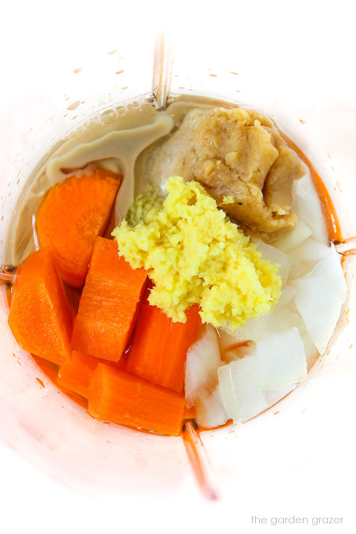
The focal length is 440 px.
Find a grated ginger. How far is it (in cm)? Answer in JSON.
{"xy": [197, 258], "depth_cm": 10.1}
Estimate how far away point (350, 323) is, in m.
0.130
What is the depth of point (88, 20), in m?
0.112
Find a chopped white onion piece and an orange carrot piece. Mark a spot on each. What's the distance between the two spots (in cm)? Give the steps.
Chopped white onion piece: pixel (202, 366), depth: about 12.3 cm
Orange carrot piece: pixel (108, 303), depth: about 11.7 cm
Gap across the image: about 3.1 cm
Depth gap = 12.3 - 11.7 = 0.6 cm
Straight-line distance = sqrt(gap across the image^2 + depth gap^2) = sqrt(3.1^2 + 0.6^2) = 3.2 cm
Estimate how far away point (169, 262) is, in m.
0.105
